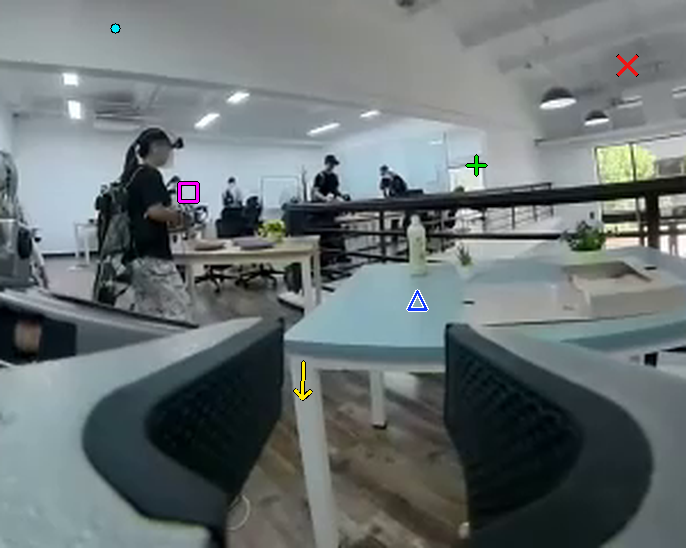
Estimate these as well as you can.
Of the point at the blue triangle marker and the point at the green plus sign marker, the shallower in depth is the point at the blue triangle marker.
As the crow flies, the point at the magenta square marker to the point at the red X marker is 8.79 m.
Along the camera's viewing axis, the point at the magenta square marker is 5.89 m out.
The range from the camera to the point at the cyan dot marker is 2.36 m.
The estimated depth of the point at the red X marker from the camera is 4.56 m.
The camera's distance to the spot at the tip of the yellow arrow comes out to 0.88 m.
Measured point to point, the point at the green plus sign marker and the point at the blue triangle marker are 5.40 m apart.
